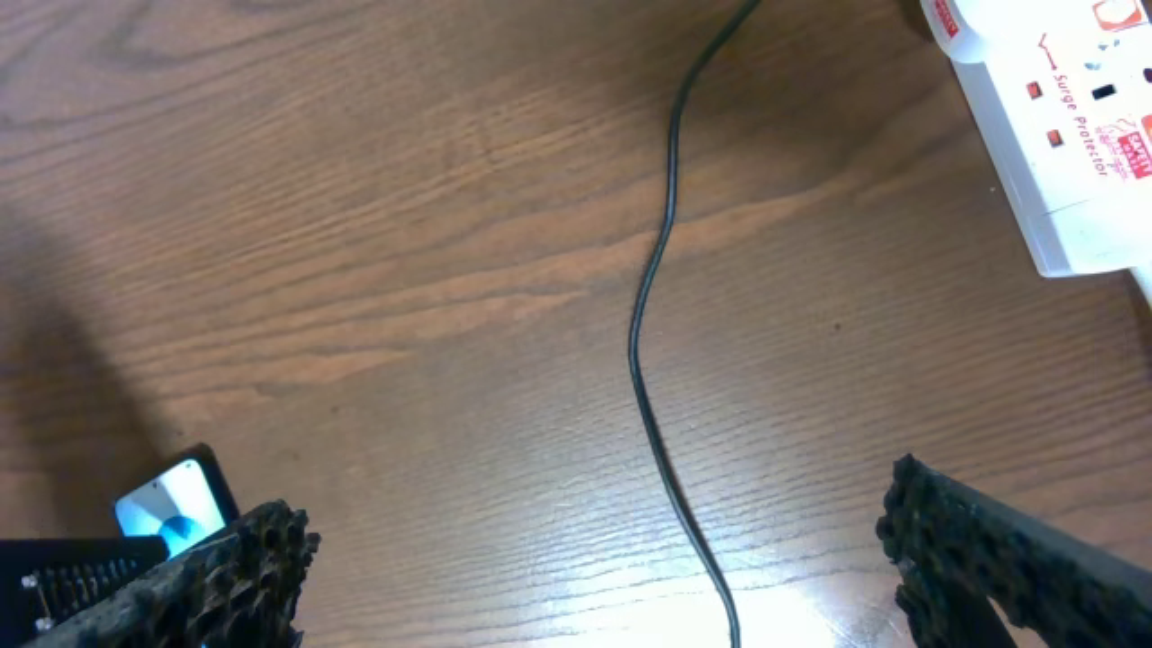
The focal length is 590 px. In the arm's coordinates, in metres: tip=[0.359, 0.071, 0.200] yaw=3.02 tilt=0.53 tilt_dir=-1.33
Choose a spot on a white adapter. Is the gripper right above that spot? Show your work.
White adapter: at (1050, 54)
Where the gripper would land: (656, 416)
Error right in the image ≈ 0.166 m
Error up in the image ≈ 0.155 m
Image right, in the arm's axes = (cos(yaw), sin(yaw)) = (cos(3.02), sin(3.02)) = (-0.993, 0.121)
Image up, in the arm's axes = (-sin(yaw), cos(yaw)) = (-0.121, -0.993)
Move = error right · image right + error up · image up = 0.166 · (-0.993, 0.121) + 0.155 · (-0.121, -0.993) = (-0.184, -0.134) m
New position = tip + move = (0.359, 0.071) + (-0.184, -0.134) = (0.175, -0.063) m
Distance to move = √((-0.184)² + (-0.134)²) = 0.228 m
Lined up (within 0.02 m)? 0.228 ≥ 0.02, so no
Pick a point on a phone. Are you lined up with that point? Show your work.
Phone: at (177, 510)
Where the gripper would land: (656, 416)
Error right in the image ≈ -0.285 m
Error up in the image ≈ -0.062 m
Image right, in the arm's axes = (cos(yaw), sin(yaw)) = (cos(3.02), sin(3.02)) = (-0.993, 0.121)
Image up, in the arm's axes = (-sin(yaw), cos(yaw)) = (-0.121, -0.993)
Move = error right · image right + error up · image up = -0.285 · (-0.993, 0.121) + (-0.062) · (-0.121, -0.993) = (0.291, 0.027) m
New position = tip + move = (0.359, 0.071) + (0.291, 0.027) = (0.650, 0.098) m
Distance to move = √(0.291² + 0.027²) = 0.292 m
Lined up (within 0.02 m)? 0.292 ≥ 0.02, so no
